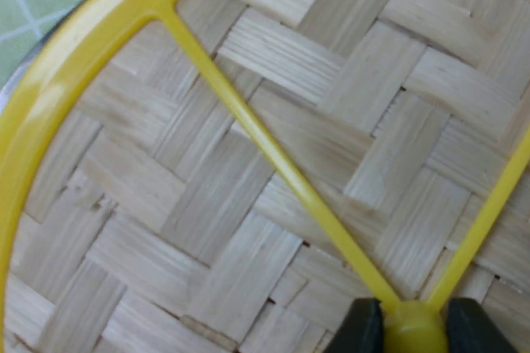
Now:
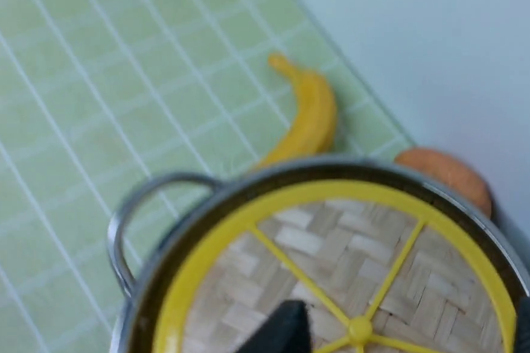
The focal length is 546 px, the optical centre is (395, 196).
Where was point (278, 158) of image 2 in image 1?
out of view
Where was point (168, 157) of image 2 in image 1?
out of view
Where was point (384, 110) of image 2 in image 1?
out of view
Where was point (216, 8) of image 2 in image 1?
out of view
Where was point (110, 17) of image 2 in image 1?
out of view
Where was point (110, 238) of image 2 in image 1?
out of view
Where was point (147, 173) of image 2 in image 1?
out of view
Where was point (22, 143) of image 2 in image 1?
out of view
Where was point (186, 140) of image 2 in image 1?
out of view
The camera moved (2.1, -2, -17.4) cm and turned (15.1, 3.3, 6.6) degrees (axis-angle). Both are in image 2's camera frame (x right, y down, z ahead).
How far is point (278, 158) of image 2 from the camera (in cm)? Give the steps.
Same point in image 1: out of view, so can't triangulate
Depth ≈ 43.5 cm
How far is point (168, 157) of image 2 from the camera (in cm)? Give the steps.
Same point in image 1: out of view, so can't triangulate
Depth ≈ 45.2 cm
